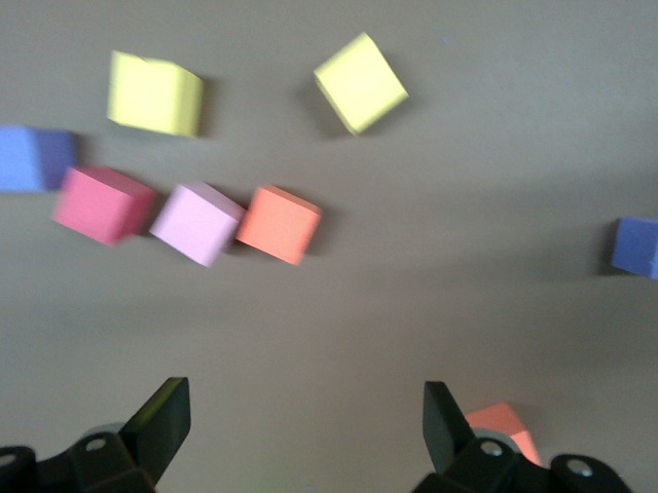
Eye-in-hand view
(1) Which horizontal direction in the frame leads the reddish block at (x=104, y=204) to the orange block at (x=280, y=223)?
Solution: right
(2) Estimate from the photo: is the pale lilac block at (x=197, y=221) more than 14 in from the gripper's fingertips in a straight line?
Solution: no
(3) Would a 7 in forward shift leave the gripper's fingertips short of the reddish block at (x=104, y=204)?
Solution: yes
